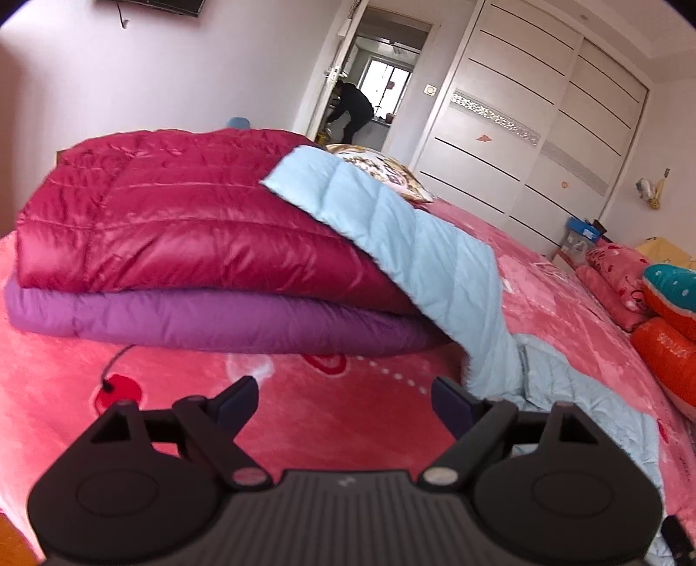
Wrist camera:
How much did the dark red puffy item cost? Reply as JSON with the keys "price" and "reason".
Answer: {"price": null, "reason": "The photo doesn't show what it cost."}
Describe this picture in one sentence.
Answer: A black gripper reaches over a bed with a pinkish-red cover, where puffy quilted items in dark red, purple and pale blue are lying, with white cupboards and an open doorway behind.
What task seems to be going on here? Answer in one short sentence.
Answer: It looks like clothes or bedding on a bed are being handled, perhaps to fold or tidy them.
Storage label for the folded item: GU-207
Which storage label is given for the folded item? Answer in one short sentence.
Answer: The storage label for the folded item is GU-207.
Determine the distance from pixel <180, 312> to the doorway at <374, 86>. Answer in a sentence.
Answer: I get 3.45 m.
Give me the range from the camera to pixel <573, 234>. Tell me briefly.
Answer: 1.95 m or so.
